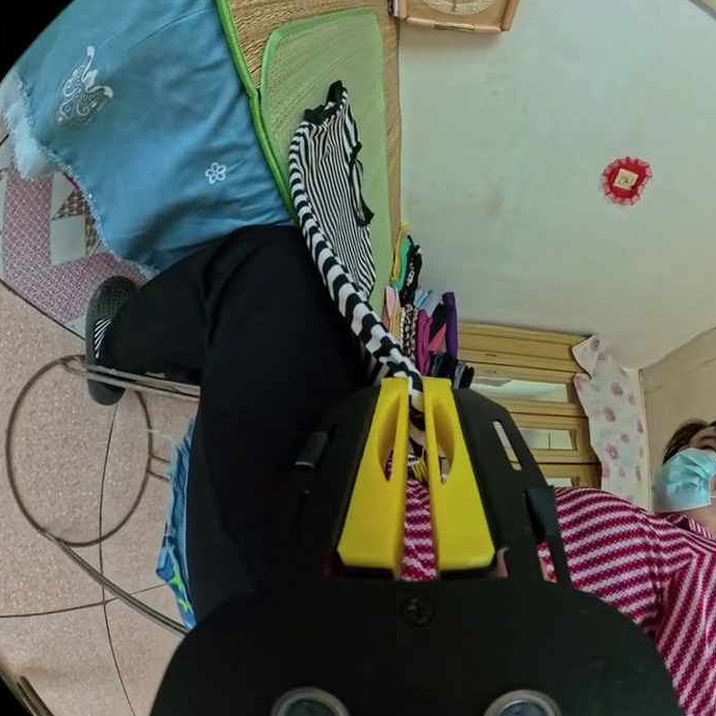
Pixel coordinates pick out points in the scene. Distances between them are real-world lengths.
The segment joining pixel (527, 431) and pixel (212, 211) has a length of 7.8 feet.
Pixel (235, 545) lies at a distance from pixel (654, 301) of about 9.5 feet.
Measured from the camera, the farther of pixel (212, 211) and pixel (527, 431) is pixel (527, 431).
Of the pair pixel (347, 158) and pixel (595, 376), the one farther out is pixel (595, 376).
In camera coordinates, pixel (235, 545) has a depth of 0.6 feet.
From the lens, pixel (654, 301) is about 5.1 feet away.
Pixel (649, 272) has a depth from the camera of 4.4 feet.
